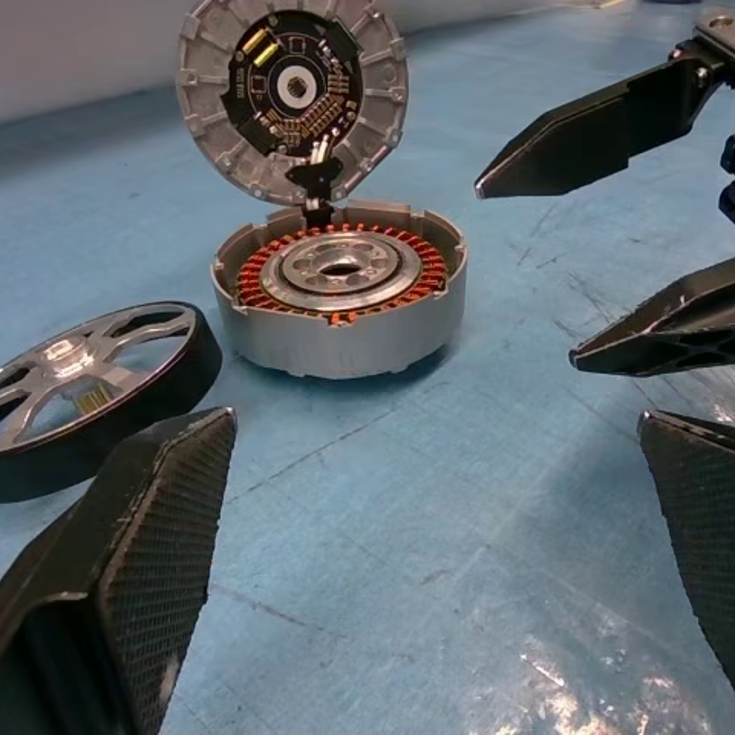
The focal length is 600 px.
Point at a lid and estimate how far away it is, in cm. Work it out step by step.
Pixel: (288, 83)
Endpoints: (179, 102), (406, 102)
Span in pixels = 406 − 179 = 227 px
Real span ≈ 8.1 cm
Distance = focal length × real span / span in pixels = 600 × 8.1 / 227 = 21.4 cm
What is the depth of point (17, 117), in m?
0.454
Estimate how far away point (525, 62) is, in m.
0.534
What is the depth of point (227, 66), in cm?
20.9
